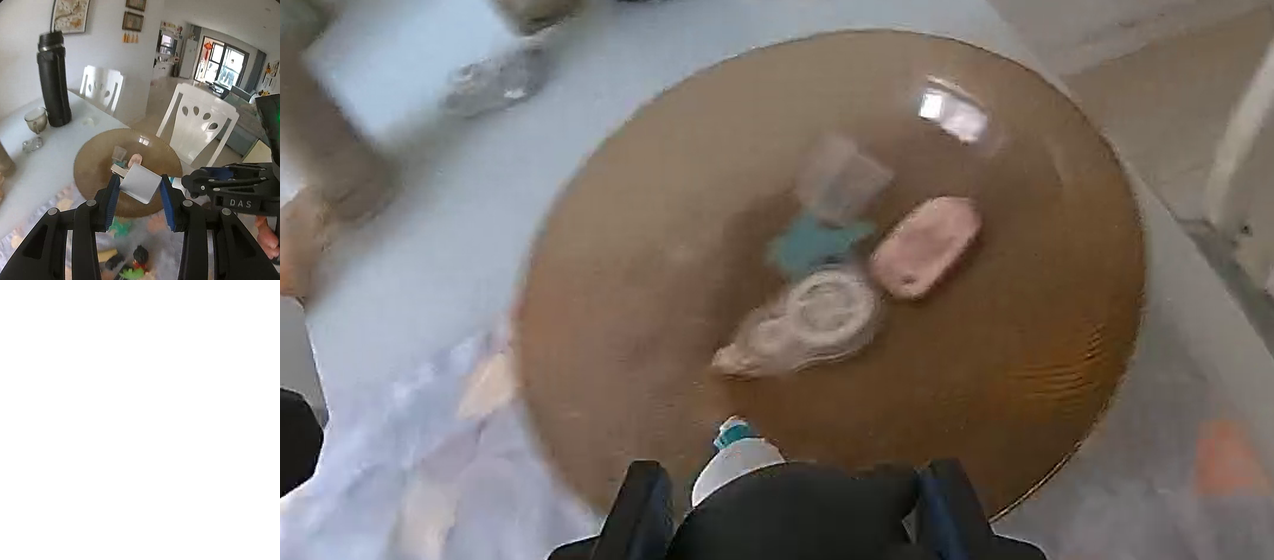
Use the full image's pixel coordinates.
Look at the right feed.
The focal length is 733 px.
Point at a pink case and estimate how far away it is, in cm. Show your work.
Pixel: (927, 249)
Edges: (884, 289), (973, 200)
Apparent size = √((973 - 884)² + (289 - 200)²) = 126 px
True size ≈ 6.1 cm
Depth = focal length · true size / apparent size = 733 · 6.1 / 126 = 35.5 cm
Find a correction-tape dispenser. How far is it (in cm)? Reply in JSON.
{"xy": [808, 324], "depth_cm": 33.5}
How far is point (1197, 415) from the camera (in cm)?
27.7
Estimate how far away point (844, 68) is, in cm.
35.7
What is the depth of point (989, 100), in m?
0.33
